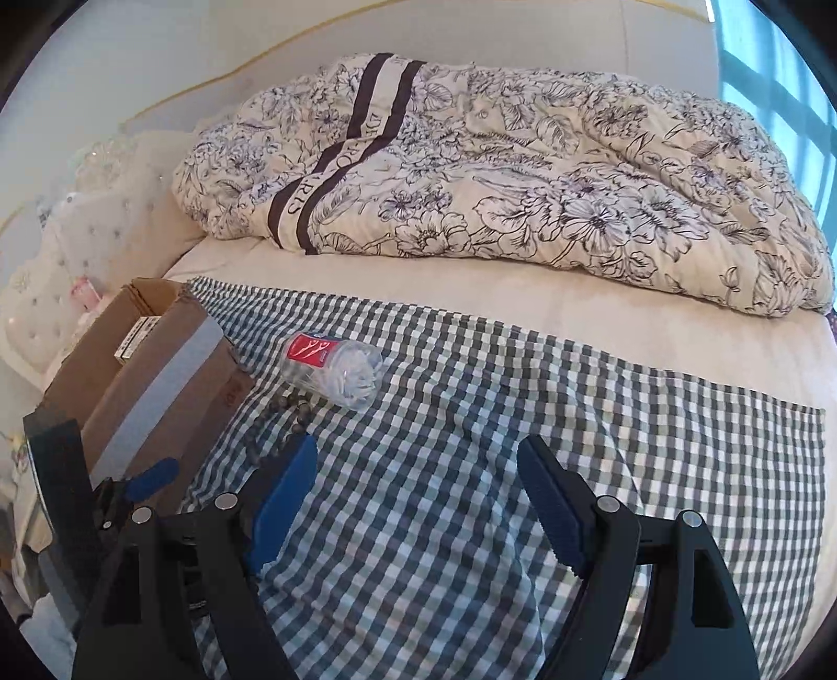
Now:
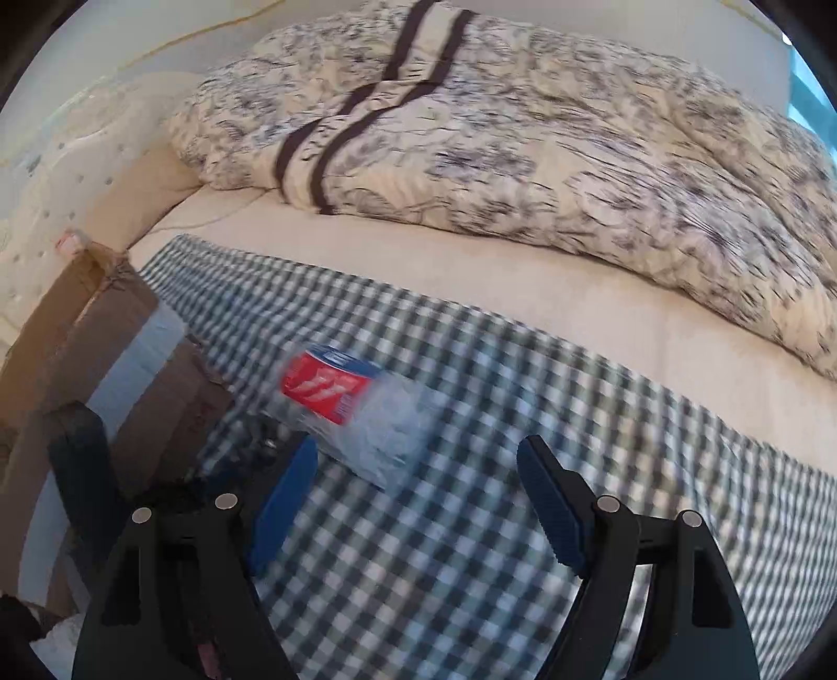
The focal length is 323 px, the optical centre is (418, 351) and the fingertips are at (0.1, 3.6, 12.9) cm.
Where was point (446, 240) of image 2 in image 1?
[398, 263]
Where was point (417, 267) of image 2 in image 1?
[380, 284]
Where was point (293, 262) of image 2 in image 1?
[290, 290]
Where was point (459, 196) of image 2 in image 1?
[402, 230]
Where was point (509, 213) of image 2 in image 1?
[436, 237]
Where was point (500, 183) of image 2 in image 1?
[428, 216]
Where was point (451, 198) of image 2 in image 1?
[397, 233]
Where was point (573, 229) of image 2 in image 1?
[481, 240]
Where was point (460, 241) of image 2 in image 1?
[407, 263]
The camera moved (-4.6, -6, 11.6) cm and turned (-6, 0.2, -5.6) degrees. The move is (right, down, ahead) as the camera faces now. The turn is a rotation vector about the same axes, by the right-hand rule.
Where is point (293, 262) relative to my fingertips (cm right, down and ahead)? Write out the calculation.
Match in image 1: (290, 290)
Lens distortion: small
Corrected for the turn = (290, 290) rotated by (6, -0.2, 5.6) degrees = (294, 241)
Shift in y = 241 - 262 = -21 px
Pixels from centre = 241 - 351 = -110 px
Depth = (focal length · move down - pixels from centre · move ahead) / shift = (323 · (-6) - (-110) · 11.6) / (-21) = (-1938 - (-1276)) / (-21) = -662 / (-21) = 31.5 cm
Right of the camera ≈ -13.1 cm
Down from the camera ≈ -9.3 cm
From the fingertips = (right, down, depth) - fingertips = (-13.1, -9.3, 31.5) - (0.1, 3.6, 12.9) = (-13.2, -12.9, 18.6) cm
Is that point where the fingertips would close? no
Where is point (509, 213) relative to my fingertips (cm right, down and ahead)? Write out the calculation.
Match in image 1: (436, 237)
Lens distortion: too large to triangulate
Depth by eye ≈ 27.5 cm
Right of the camera ≈ 8.5 cm
Down from the camera ≈ -12.9 cm
From the fingertips = (right, down, depth) - fingertips = (8.5, -12.9, 27.5) - (0.1, 3.6, 12.9) = (8.4, -16.5, 14.6) cm
Is that point where the fingertips would close? no
